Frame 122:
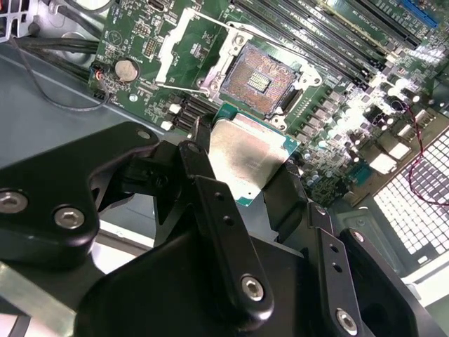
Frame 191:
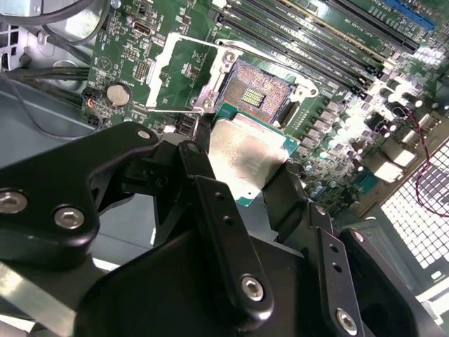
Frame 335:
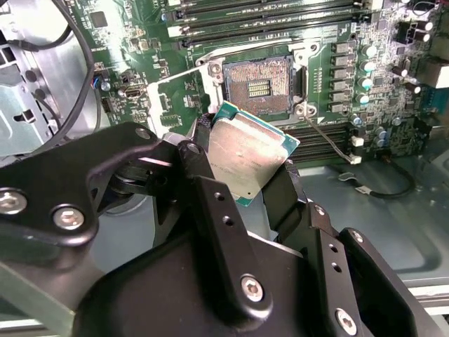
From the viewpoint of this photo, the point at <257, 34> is 22.1 cm away.
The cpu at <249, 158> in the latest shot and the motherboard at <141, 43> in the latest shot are 14.7 cm apart.
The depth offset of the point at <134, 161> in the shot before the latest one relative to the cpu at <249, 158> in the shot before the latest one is -5.1 cm.
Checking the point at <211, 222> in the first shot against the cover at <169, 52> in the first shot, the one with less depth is the point at <211, 222> in the first shot.
